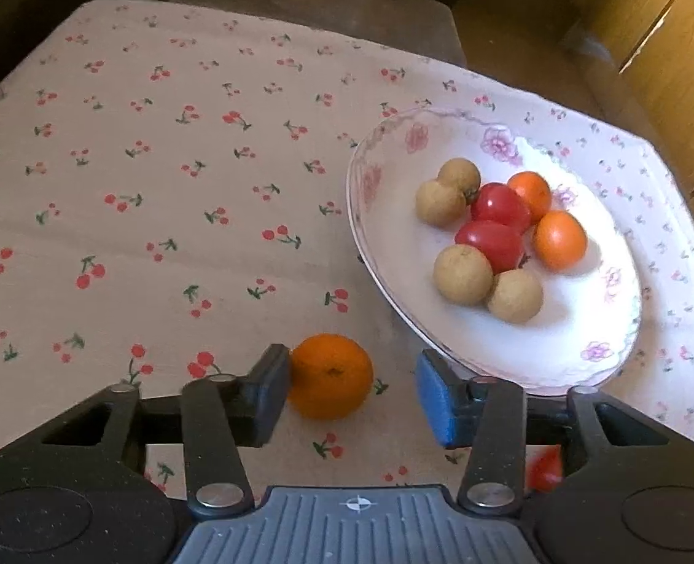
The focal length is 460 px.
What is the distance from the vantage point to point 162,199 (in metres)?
0.211

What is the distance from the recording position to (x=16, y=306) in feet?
0.523

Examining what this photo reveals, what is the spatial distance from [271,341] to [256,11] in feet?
0.942

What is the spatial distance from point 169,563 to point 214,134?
23.6cm

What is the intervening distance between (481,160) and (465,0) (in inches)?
42.19

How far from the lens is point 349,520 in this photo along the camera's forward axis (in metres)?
0.058

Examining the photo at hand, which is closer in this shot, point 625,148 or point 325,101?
point 325,101

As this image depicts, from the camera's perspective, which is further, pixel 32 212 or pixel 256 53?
pixel 256 53

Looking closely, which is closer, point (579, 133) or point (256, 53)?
point (256, 53)

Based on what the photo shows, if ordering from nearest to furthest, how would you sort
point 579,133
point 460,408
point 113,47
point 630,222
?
point 460,408, point 113,47, point 630,222, point 579,133

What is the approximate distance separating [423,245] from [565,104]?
37.43 inches

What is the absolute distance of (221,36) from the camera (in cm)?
29.5

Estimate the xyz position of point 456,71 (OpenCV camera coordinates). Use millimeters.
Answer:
(92, -177, 352)

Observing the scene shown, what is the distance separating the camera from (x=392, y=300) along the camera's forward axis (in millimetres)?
183

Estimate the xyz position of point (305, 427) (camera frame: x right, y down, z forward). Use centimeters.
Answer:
(-1.7, 5.9, 18.1)

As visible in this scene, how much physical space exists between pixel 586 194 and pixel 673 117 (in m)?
0.785

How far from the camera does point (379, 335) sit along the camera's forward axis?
0.697ft

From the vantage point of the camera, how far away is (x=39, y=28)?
265 mm

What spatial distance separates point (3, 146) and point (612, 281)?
1.183 feet

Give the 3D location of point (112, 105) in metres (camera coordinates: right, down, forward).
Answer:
(-0.139, -0.102, 0.232)

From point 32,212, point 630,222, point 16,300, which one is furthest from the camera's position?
point 630,222

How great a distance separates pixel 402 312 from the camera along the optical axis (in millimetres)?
181

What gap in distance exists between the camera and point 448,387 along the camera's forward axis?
11.3 cm
